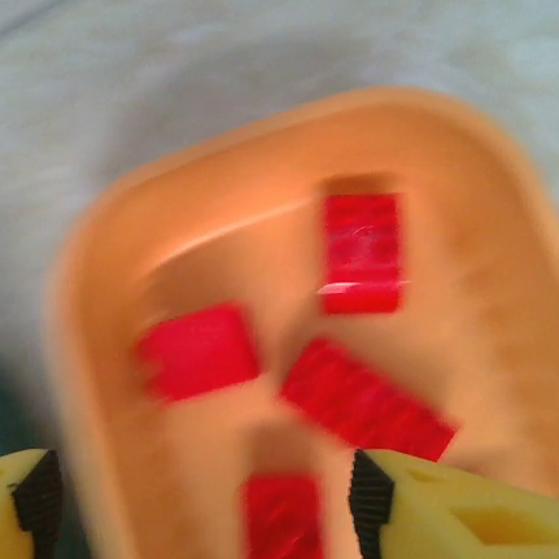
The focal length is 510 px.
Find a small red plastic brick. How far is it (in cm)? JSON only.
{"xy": [199, 352], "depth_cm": 20.0}
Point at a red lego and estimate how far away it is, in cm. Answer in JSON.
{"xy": [343, 394], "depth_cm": 19.9}
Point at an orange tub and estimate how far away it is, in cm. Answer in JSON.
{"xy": [498, 336], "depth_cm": 20.4}
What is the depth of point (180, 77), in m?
0.254
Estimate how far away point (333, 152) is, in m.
0.196
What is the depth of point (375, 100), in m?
0.169
